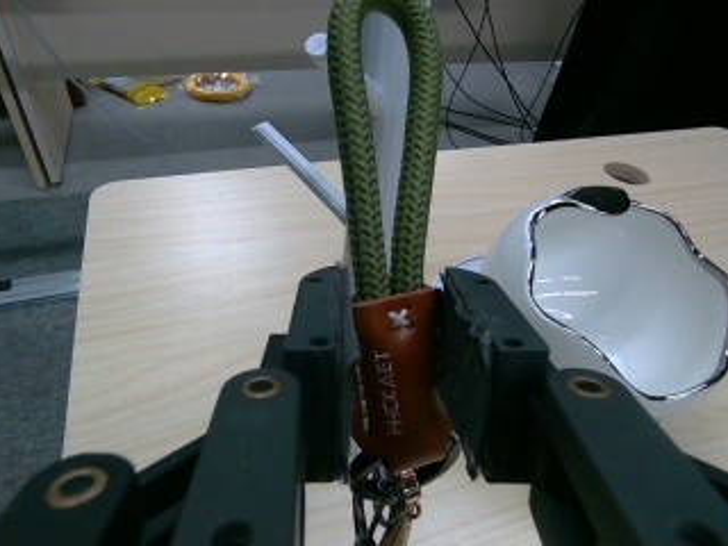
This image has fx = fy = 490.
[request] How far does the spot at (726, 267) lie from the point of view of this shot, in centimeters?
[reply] It's about 43.8 centimeters away.
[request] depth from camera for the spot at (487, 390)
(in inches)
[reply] Roughly 3.0 inches.
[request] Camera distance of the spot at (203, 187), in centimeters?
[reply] Around 45.2 centimeters.
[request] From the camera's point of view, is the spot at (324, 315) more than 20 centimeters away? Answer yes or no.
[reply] No
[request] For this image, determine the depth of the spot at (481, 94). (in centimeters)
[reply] 206.8 centimeters or so.
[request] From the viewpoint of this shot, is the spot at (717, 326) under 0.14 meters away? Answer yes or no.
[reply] No
